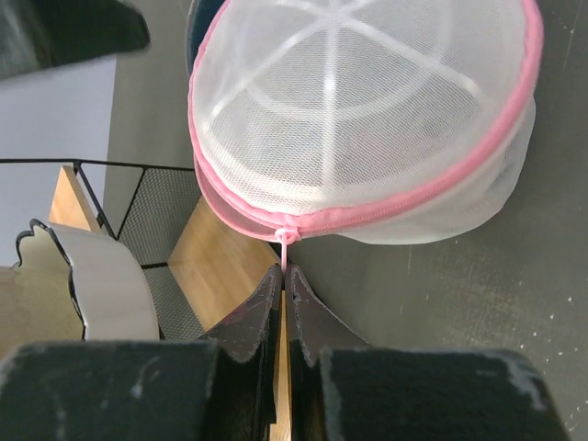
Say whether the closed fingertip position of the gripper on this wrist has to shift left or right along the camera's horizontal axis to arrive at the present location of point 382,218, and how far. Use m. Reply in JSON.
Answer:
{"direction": "right", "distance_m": 0.037}

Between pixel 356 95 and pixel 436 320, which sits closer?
pixel 356 95

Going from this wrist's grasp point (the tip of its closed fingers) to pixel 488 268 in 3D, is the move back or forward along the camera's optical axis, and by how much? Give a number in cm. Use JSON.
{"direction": "forward", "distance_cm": 9.4}

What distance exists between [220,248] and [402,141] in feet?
1.02

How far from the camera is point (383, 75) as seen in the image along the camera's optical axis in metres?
0.14

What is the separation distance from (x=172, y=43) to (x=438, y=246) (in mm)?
443

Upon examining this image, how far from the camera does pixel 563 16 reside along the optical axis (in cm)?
21.3

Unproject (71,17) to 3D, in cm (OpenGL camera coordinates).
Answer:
(-8.0, 7.4, -12.8)

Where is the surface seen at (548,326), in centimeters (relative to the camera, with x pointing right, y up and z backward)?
(15.9, -6.4, -22.1)

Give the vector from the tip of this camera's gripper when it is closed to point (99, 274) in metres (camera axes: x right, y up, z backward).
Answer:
(-0.096, -0.006, -0.034)

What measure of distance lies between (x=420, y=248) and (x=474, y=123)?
155 millimetres

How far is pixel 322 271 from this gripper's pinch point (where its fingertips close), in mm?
190

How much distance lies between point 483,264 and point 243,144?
0.617 feet

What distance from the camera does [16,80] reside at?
136 mm

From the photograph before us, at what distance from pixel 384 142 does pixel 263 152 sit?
0.05m

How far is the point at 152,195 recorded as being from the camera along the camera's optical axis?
390 mm

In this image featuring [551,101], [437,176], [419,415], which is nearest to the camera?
[419,415]

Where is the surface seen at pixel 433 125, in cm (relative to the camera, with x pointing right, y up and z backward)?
(5.1, 3.6, -13.2)

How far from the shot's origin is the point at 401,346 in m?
0.29

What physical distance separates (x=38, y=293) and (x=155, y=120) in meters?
0.39

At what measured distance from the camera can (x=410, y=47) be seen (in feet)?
0.45

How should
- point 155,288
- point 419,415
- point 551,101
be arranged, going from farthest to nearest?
point 155,288
point 551,101
point 419,415

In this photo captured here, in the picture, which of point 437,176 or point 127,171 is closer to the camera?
point 437,176

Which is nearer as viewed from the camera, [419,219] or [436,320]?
[419,219]

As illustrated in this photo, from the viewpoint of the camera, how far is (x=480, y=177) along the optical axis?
140 mm

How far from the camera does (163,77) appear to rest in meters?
0.51

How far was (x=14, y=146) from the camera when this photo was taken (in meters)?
0.58
